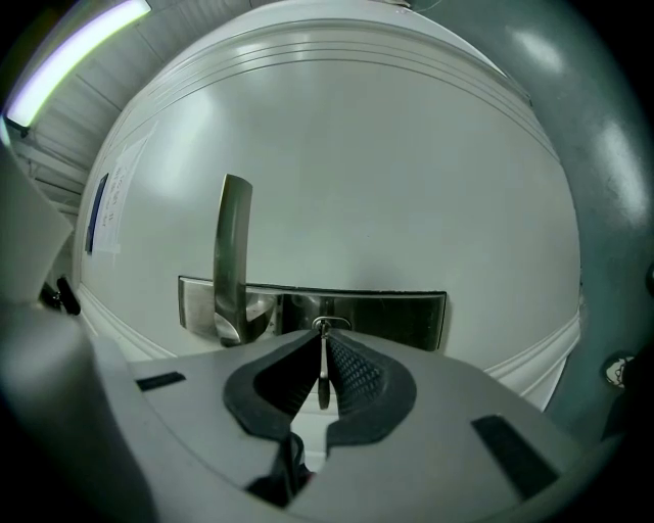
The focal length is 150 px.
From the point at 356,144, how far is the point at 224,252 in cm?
18.6

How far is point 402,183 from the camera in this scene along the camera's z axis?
0.523 ft

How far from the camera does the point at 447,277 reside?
0.497 feet

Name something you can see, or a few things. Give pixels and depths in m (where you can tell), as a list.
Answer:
- door handle [231,254]: 0.095 m
- steel lock plate [393,320]: 0.142 m
- key [322,387]

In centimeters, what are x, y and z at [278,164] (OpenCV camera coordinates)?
(-5.8, -11.0, 16.4)

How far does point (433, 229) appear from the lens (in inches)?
6.11

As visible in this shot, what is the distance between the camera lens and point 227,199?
0.303 feet

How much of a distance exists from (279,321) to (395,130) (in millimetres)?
274

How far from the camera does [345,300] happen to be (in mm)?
142

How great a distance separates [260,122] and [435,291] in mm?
321

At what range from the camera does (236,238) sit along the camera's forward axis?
98mm

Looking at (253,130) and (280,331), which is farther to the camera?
(253,130)

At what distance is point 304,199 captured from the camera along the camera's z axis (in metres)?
0.16

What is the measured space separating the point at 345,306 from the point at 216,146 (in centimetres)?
28.0

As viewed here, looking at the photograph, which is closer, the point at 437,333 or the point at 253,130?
the point at 437,333

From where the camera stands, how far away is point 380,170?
16.1 cm

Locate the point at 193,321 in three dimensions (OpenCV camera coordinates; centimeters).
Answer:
(-16.3, 7.9, 14.6)
